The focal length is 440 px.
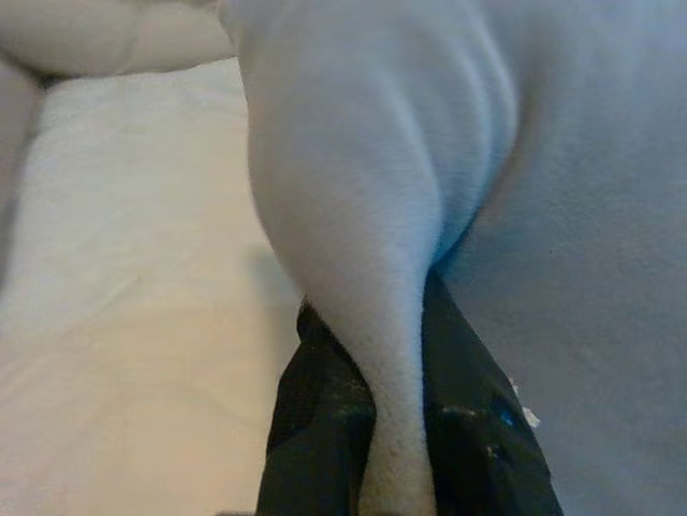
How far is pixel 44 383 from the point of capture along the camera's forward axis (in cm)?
31.5

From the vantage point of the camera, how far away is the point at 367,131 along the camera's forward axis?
0.243 ft

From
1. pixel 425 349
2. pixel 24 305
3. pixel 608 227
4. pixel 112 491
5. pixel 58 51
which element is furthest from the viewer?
pixel 58 51

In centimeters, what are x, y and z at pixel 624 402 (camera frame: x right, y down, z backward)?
(5.6, 2.9, -8.8)

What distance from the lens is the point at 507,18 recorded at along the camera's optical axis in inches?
3.66

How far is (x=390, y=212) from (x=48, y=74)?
103.8cm

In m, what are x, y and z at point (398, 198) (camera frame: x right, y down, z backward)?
(0.008, -0.009, -0.069)

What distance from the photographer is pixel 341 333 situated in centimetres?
6.5

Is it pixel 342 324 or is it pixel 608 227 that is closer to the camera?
pixel 342 324

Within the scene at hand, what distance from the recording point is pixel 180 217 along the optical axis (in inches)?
19.62

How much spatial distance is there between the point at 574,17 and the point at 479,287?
6.1 cm

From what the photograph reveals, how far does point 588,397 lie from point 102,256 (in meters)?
0.46

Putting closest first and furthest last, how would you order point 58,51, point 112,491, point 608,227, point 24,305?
point 608,227 → point 112,491 → point 24,305 → point 58,51

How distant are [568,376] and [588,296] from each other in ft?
0.06

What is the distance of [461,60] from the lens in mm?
86

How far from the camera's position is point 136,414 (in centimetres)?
30.1

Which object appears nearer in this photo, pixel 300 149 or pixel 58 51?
pixel 300 149

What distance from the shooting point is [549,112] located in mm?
92

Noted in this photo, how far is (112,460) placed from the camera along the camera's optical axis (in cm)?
27.5

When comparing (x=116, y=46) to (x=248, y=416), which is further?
(x=116, y=46)

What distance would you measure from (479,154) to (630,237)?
3.8cm

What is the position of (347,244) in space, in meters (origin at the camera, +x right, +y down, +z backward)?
(0.000, -0.002, -0.065)
